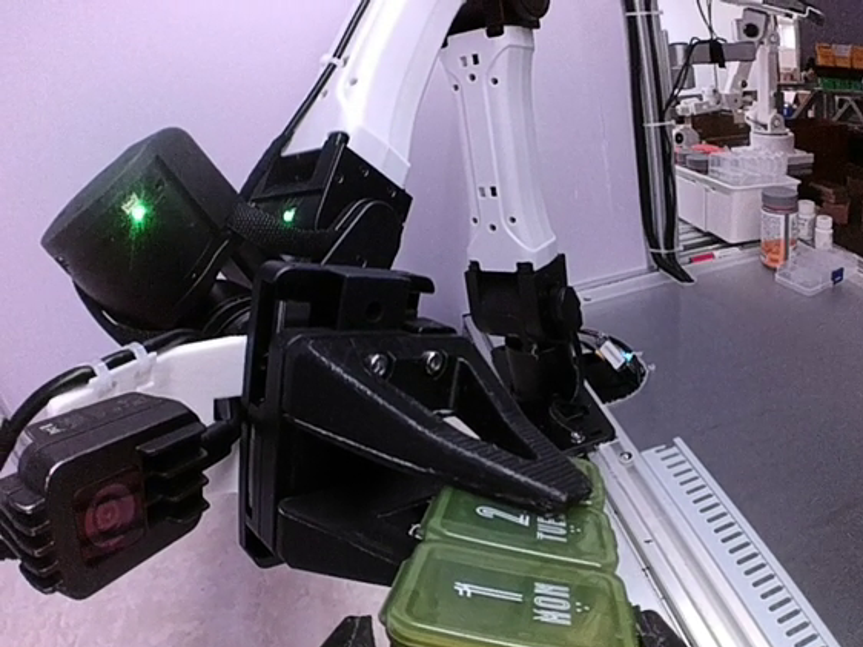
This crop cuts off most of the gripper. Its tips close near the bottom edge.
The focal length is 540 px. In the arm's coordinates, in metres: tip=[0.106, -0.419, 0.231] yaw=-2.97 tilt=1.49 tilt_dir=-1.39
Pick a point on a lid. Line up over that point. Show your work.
Lid: at (469, 603)
Spot straight below the gripper: (499, 638)
Error right in the picture ≈ -0.001 m
Error up in the picture ≈ -0.003 m
Picture right, in the arm's axes = (cos(yaw), sin(yaw)) = (cos(-2.97), sin(-2.97)) = (-0.985, -0.171)
Picture up, in the arm's axes = (-sin(yaw), cos(yaw)) = (0.171, -0.985)
Move = error right × picture right + error up × picture up = -0.001 × (-0.985, -0.171) + (-0.003) × (0.171, -0.985) = (0.000, 0.003) m
Target = tip + move = (0.106, -0.419) + (0.000, 0.003) = (0.106, -0.416) m
Distance to move = √(0.000² + 0.003²) = 0.003 m
Already lined up (within 0.02 m)? 0.003 < 0.02, so yes
